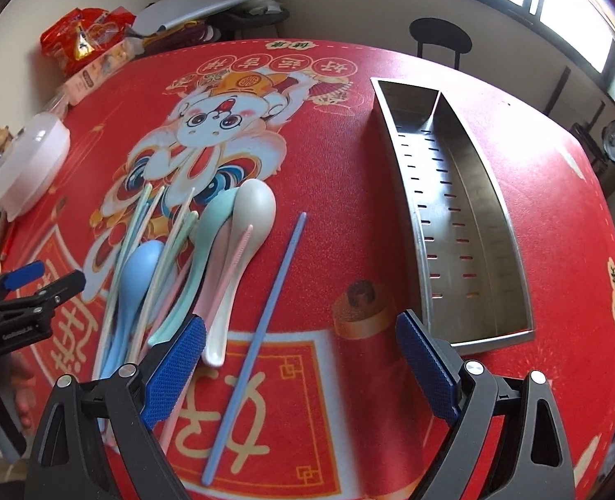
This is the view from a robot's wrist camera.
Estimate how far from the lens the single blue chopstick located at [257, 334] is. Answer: 16.6cm
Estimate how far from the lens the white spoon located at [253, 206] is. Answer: 18.2cm
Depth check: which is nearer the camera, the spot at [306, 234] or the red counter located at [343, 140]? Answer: the spot at [306, 234]
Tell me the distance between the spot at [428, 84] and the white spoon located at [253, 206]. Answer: 35.6cm
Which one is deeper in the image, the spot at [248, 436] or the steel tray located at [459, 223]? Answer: the steel tray located at [459, 223]
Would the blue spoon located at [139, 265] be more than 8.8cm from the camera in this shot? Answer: yes
